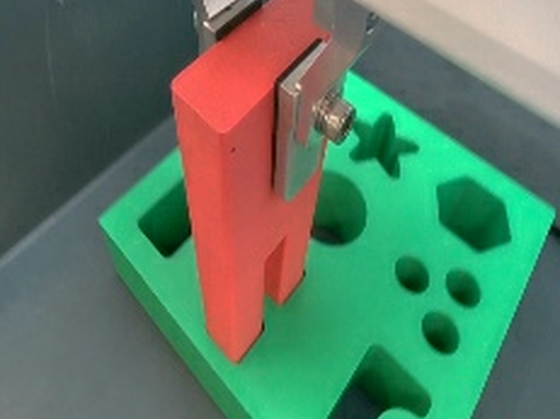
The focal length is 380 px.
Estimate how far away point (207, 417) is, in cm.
24.8
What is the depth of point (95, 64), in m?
0.313
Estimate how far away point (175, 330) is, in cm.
23.8
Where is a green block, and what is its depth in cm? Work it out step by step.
Pixel: (357, 393)
Edges: (218, 401), (509, 179)
Size in the image = sqrt((509 - 218)^2 + (401 - 179)^2) = 366 px
Actual size: about 24.5 cm
Distance from the camera = focal length * actual size / size in the image = 380 * 24.5 / 366 = 25.4 cm
